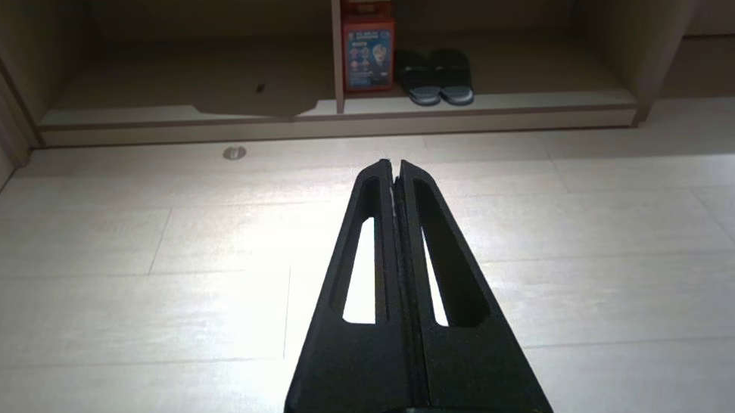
Give me the direct distance from pixel x=219, y=8 to pixel x=639, y=361.
(a) 2.995 m
(b) 0.720 m
(c) 6.107 m
(d) 1.468 m
-> (d) 1.468 m
Now determine: pixel x=219, y=8 or pixel x=18, y=209, which is farther from the camera?
(a) pixel x=18, y=209
(b) pixel x=219, y=8
-> (b) pixel x=219, y=8
Depth estimate for pixel x=178, y=199, please.
(a) 1.141 m
(b) 0.171 m
(c) 0.606 m
(d) 0.322 m
-> (a) 1.141 m
What's the as-the-crow-flies distance from pixel x=603, y=117 to pixel x=173, y=32?
(a) 0.289 m
(b) 0.481 m
(c) 1.336 m
(d) 0.802 m
-> (c) 1.336 m
Which of these two is further from the camera: pixel x=639, y=361, pixel x=262, y=181?
(a) pixel x=639, y=361
(b) pixel x=262, y=181
-> (b) pixel x=262, y=181
